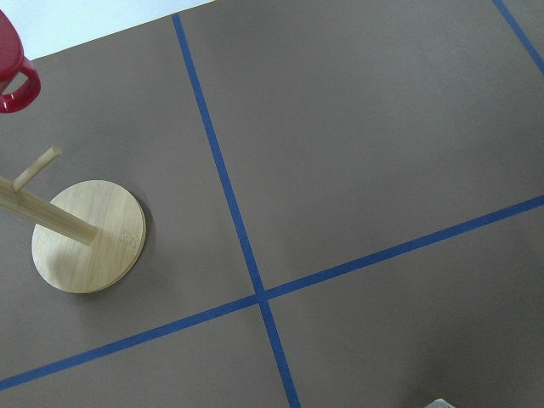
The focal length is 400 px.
From the viewpoint of this photo, pixel (278, 137) is 47 cm away.
From the viewpoint of this photo, pixel (485, 301) is 39 cm away.
Pixel (451, 351) and pixel (278, 137) sit about 29 cm from each other.
Along the camera's viewing axis, pixel (290, 271) is 42 cm out.
Straight-line distance, pixel (171, 14) to pixel (171, 164): 22 cm.
From pixel (354, 160) to pixel (290, 271) it is 15 cm.
The camera depth at pixel (171, 164) is 47 cm.
